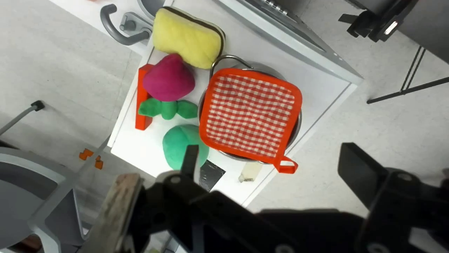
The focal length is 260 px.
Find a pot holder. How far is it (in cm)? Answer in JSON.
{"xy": [250, 114], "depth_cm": 30.4}
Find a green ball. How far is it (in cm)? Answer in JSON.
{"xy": [179, 140], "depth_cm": 34.5}
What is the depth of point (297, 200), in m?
1.554
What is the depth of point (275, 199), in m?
1.583
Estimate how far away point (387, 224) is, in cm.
7.9
